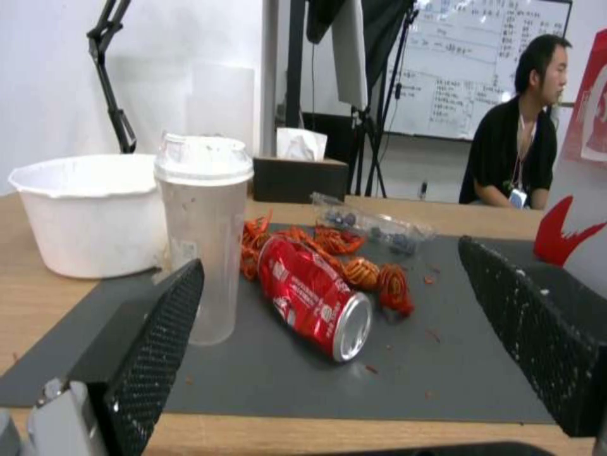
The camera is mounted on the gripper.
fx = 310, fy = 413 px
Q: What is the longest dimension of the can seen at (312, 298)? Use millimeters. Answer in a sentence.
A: The longest side of the can seen at (312, 298) is approximately 143 mm.
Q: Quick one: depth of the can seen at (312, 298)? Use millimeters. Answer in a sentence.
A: Seen from the camera, the can seen at (312, 298) lies at a depth of 303 mm.
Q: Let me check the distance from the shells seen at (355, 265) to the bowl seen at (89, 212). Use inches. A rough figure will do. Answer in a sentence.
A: Between the shells seen at (355, 265) and the bowl seen at (89, 212), the distance is 13 in.
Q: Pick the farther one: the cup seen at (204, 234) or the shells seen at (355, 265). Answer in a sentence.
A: Of the cup seen at (204, 234) and the shells seen at (355, 265), the camera is farther from the shells.
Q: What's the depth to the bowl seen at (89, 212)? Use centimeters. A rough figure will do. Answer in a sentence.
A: Measured from the camera, the bowl seen at (89, 212) is 35 cm away.
